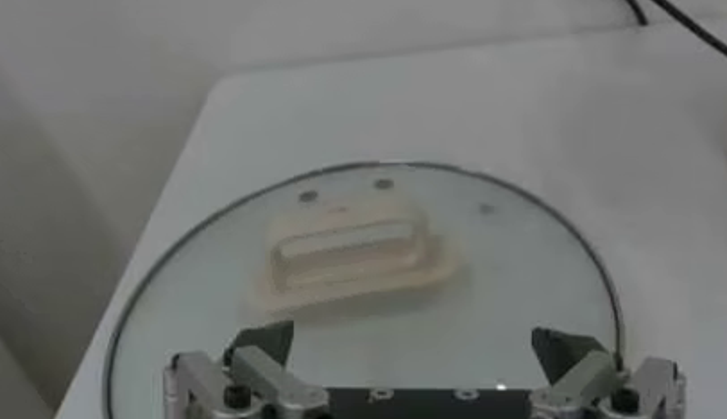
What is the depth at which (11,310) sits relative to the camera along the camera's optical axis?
854mm

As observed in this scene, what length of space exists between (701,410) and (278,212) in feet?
0.892

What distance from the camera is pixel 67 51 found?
0.619 m

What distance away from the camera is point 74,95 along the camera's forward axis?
2.135 feet

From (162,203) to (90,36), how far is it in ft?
0.895

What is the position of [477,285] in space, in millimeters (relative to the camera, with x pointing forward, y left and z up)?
(339, -66, -44)

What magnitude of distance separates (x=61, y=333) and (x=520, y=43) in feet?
2.485

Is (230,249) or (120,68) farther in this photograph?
(120,68)

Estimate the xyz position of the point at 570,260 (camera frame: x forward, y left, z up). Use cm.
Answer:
(34.5, -12.2, -3.0)

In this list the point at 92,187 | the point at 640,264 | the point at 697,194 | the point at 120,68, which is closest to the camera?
the point at 640,264

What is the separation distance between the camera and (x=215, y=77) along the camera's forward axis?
0.637 metres

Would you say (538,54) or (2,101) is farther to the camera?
(2,101)

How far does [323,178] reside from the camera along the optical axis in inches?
17.15

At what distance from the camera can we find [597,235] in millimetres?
364

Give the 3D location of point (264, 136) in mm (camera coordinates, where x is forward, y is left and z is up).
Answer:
(509, 85, 63)

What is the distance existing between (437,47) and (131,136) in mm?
362

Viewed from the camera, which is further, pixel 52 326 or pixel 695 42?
pixel 52 326

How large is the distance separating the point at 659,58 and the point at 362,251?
39.3 centimetres

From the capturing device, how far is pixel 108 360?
1.073 ft

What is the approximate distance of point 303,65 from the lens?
2.053 ft

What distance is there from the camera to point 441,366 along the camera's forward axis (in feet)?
0.985

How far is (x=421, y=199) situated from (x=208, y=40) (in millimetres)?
334

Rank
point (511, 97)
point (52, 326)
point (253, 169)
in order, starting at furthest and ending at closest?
point (52, 326) → point (511, 97) → point (253, 169)
